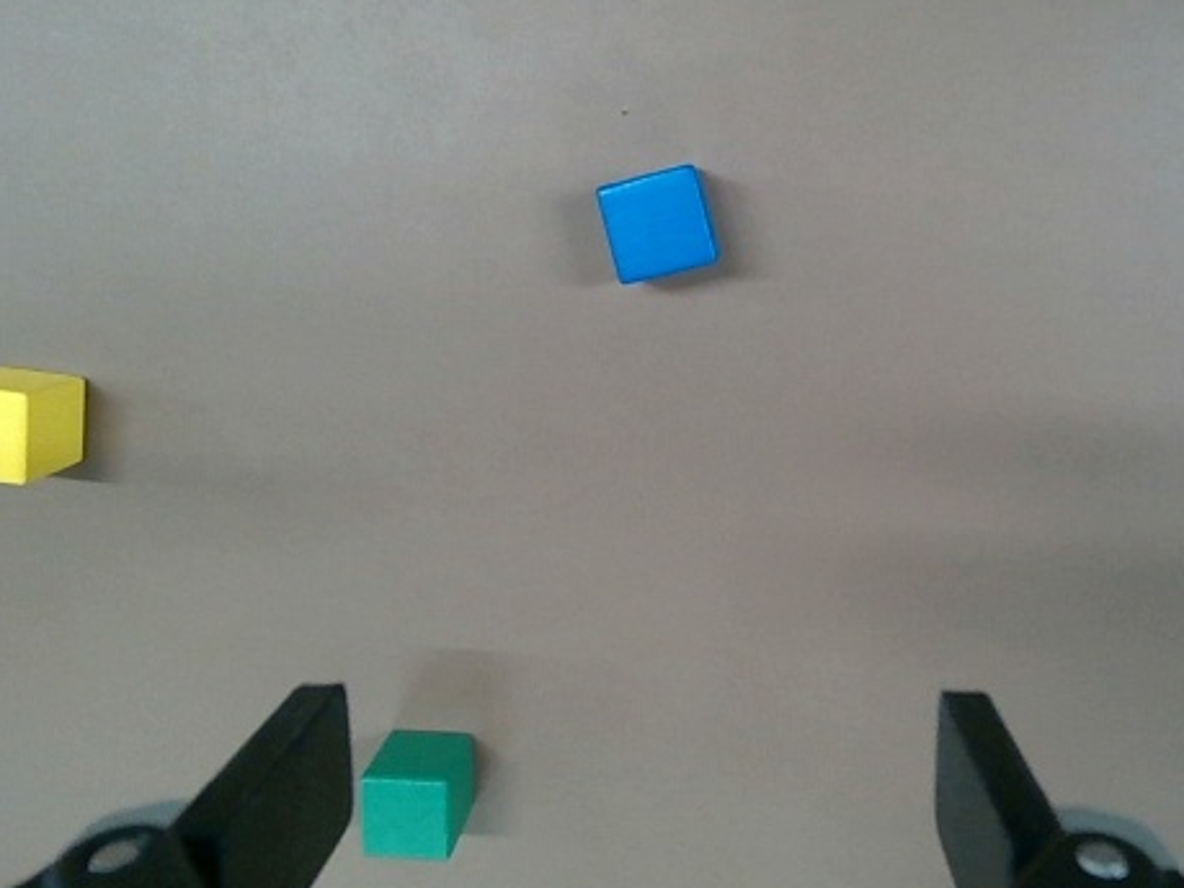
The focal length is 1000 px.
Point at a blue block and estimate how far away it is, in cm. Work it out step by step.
Location: (659, 231)
Opposite edges: (607, 237), (707, 212)
Size in pixels = √((707 − 607)² + (237 − 212)²) = 103 px
Real size ≈ 5.1 cm
Depth = focal length × real size ÷ size in pixels = 1000 × 5.1 ÷ 103 = 49.5 cm
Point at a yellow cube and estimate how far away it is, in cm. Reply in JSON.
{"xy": [6, 424], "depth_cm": 51.0}
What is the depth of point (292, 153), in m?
0.536
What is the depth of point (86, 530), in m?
0.575
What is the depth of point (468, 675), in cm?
58.5
